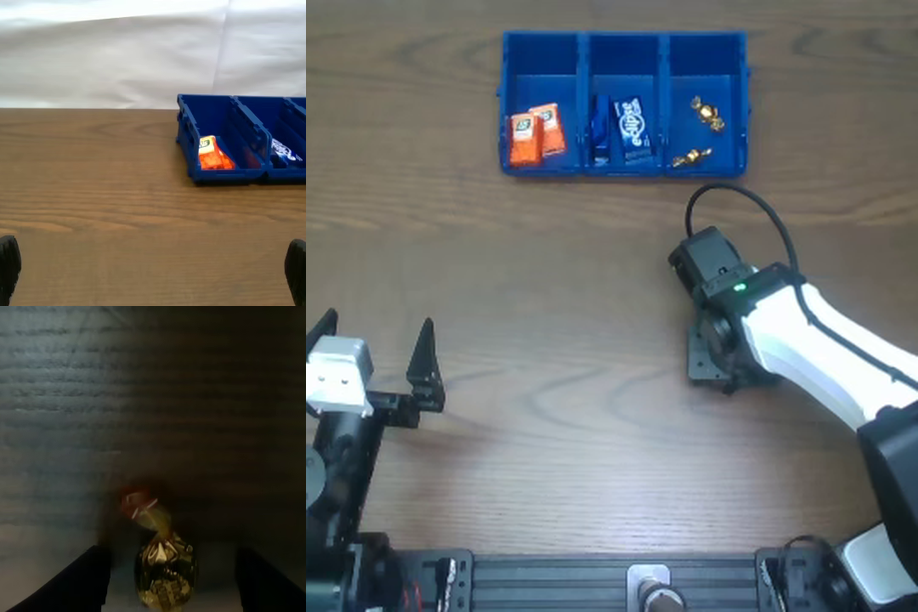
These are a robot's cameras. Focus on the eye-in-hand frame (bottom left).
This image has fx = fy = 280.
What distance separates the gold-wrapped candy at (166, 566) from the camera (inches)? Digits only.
3.3
